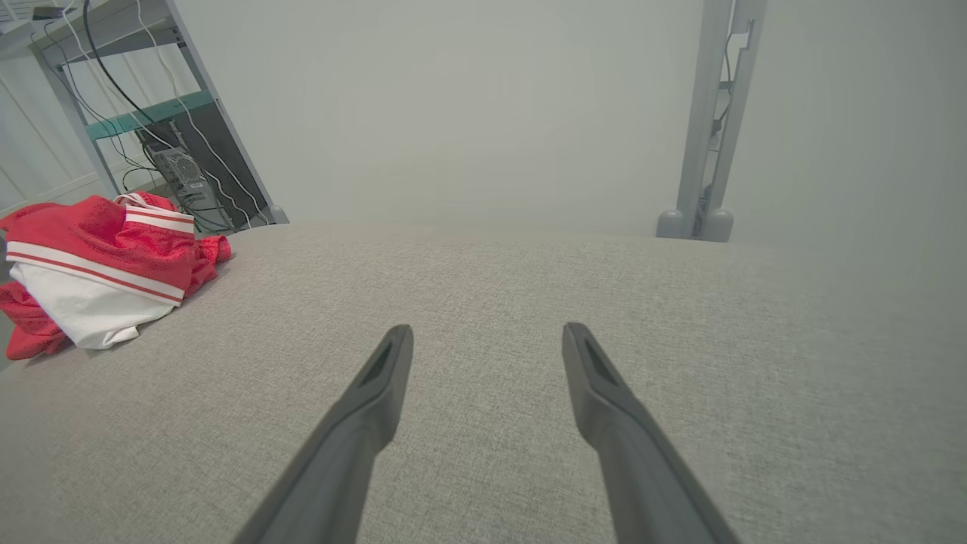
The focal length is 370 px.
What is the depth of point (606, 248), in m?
0.324
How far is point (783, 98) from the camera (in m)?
0.477
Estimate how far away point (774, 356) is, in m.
0.198
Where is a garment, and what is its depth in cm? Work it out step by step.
Position in the image: (109, 258)
Endpoints: (105, 199), (122, 340)
Span in pixels = √((122 - 105)² + (340 - 199)²) = 142 px
Physical span ≈ 13.0 cm
Depth = focal length × physical span / span in pixels = 370 × 13.0 / 142 = 33.9 cm
